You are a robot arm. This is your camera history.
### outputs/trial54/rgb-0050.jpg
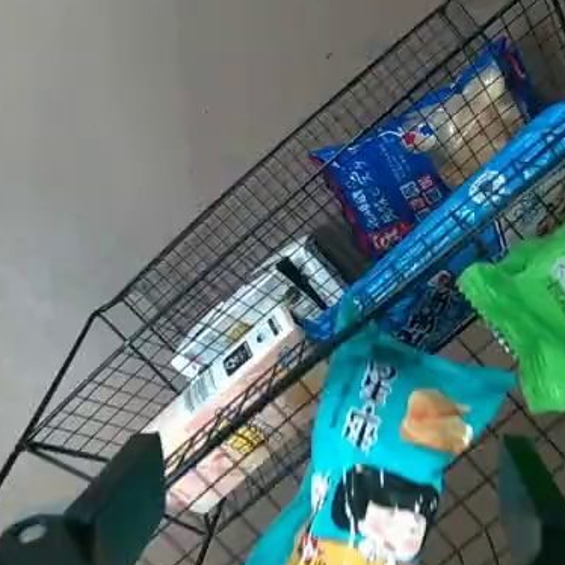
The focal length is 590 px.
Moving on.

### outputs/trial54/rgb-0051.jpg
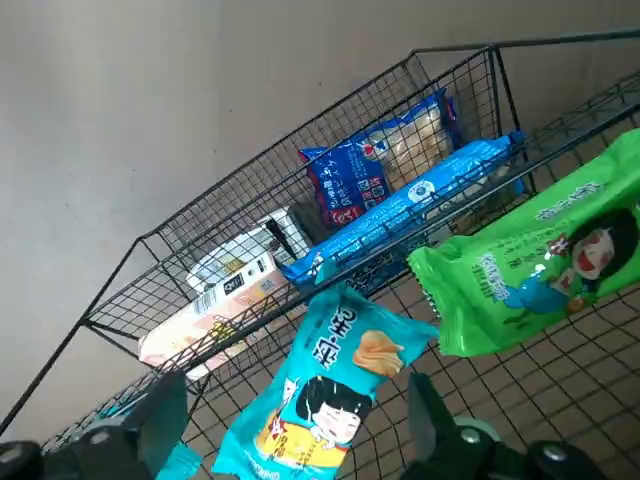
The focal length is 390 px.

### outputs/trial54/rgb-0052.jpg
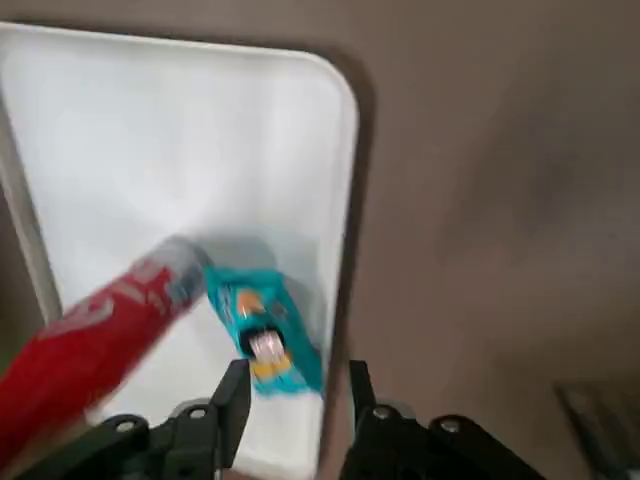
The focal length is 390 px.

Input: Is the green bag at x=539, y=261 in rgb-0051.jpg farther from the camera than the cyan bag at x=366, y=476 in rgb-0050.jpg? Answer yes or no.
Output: No.
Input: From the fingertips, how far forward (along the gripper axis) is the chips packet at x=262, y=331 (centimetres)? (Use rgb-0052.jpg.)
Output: About 8.9cm.
